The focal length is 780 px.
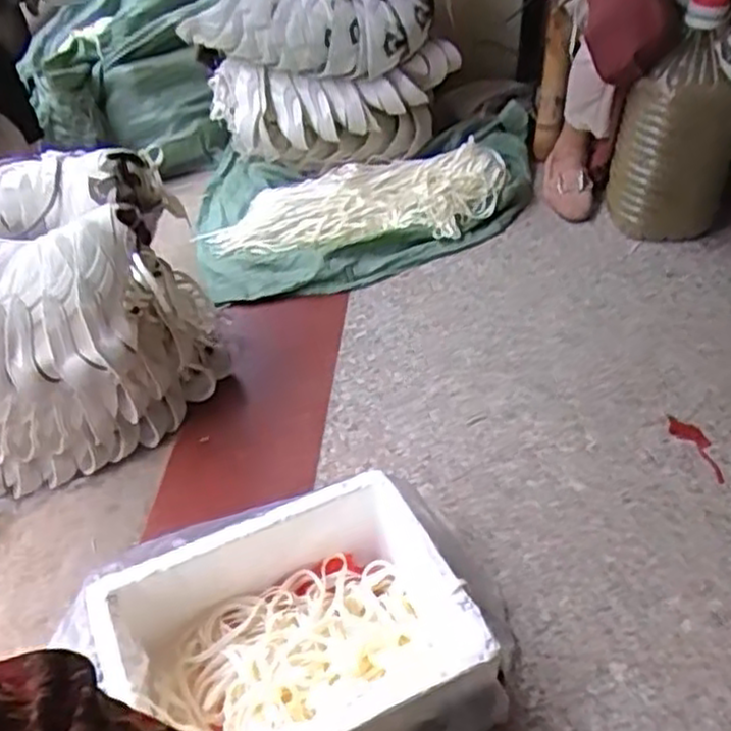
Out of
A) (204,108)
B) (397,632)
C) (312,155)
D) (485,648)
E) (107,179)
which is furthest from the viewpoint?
(204,108)

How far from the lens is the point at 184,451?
1.146 meters

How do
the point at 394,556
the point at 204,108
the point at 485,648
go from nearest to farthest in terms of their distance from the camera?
1. the point at 485,648
2. the point at 394,556
3. the point at 204,108

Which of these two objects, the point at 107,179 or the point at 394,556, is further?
the point at 107,179

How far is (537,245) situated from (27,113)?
133.2cm

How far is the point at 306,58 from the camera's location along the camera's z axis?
1422 mm

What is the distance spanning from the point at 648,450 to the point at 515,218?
1.889 ft

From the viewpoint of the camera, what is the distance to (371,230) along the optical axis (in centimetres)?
145.2

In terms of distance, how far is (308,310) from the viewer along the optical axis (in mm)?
1391

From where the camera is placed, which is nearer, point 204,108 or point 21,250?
point 21,250

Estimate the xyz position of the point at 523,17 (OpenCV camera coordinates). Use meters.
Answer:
(0.319, -0.701, 1.574)

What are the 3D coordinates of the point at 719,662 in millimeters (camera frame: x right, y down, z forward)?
(394, 330, 868)

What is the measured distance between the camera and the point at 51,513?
112.0 centimetres

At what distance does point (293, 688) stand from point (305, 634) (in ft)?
0.214

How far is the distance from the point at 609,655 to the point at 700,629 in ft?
0.377

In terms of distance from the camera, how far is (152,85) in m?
1.707

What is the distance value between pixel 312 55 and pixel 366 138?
0.184 meters

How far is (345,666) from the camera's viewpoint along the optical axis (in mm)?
798

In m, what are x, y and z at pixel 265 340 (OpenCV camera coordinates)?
(-0.178, -0.045, 1.386)

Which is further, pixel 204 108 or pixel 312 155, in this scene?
pixel 204 108

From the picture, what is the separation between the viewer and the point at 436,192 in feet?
4.774

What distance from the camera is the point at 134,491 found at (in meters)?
1.115

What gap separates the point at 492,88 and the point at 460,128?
0.105 metres
